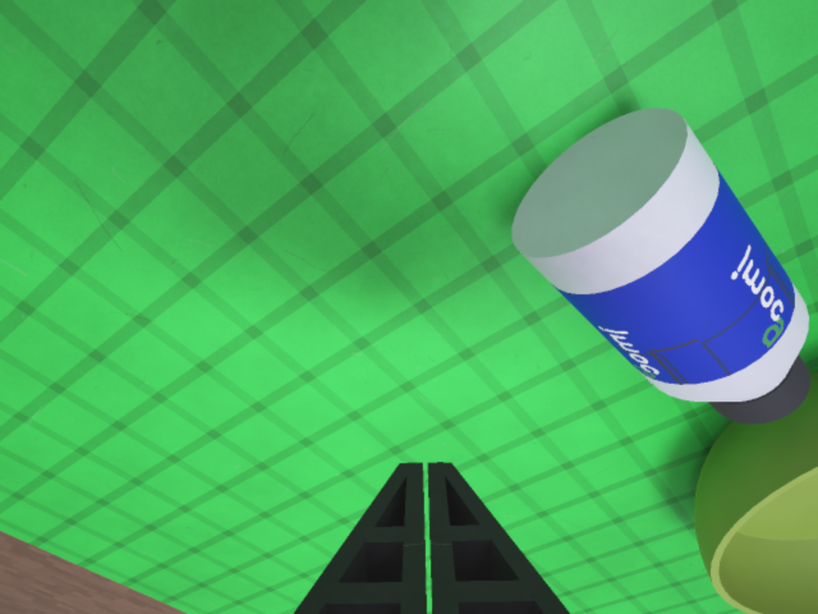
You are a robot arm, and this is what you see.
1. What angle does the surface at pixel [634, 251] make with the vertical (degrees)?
86
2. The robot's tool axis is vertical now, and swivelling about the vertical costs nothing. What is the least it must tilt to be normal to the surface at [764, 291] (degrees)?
39
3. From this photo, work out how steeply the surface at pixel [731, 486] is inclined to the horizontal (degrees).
81
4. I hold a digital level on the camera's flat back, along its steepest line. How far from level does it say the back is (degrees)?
35
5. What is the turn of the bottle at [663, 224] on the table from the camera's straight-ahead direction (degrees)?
46
